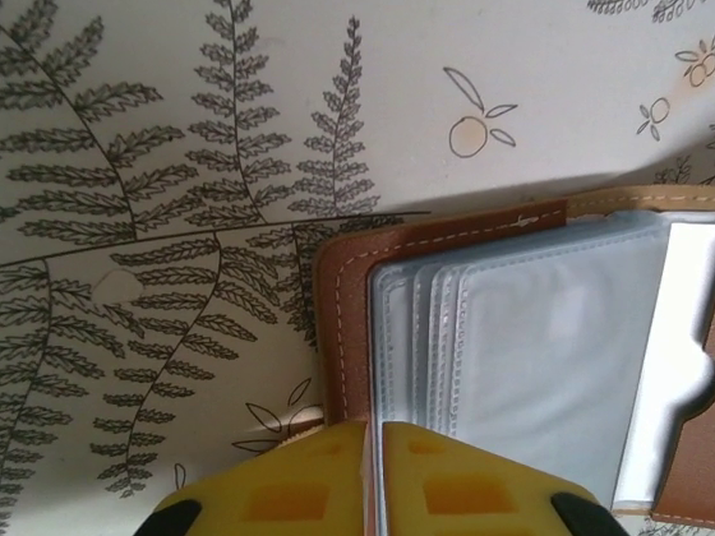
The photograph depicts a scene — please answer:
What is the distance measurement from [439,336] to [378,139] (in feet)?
0.13

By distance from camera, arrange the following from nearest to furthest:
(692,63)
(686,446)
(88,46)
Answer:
(88,46) → (692,63) → (686,446)

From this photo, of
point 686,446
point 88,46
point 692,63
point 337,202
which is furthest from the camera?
point 686,446

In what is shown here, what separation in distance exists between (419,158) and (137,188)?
4.9cm

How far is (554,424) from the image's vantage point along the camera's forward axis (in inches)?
4.58

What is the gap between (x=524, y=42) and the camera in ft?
0.30

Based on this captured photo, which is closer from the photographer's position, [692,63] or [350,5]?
[350,5]

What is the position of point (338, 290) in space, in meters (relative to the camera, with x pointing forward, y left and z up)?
(0.091, 0.003, -0.004)

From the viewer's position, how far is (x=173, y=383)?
90 millimetres

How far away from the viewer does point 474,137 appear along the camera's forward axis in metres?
0.10

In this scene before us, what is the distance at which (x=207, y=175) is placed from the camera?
80mm

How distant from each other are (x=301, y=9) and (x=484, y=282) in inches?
2.20

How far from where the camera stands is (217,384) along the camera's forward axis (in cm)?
9.4

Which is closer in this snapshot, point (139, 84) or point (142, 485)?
point (139, 84)

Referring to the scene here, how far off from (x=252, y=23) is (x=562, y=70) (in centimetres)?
6.2

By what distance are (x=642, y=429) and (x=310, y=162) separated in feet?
0.39

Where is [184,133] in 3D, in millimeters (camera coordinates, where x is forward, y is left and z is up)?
(76, 26, 21)

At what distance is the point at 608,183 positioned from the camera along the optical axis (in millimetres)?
114

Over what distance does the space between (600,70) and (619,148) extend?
0.02 meters

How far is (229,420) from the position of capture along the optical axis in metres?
0.10

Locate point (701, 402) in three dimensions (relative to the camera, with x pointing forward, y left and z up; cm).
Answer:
(13.2, -9.3, -3.6)

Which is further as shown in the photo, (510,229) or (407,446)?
(510,229)

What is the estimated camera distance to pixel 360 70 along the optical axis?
83 millimetres
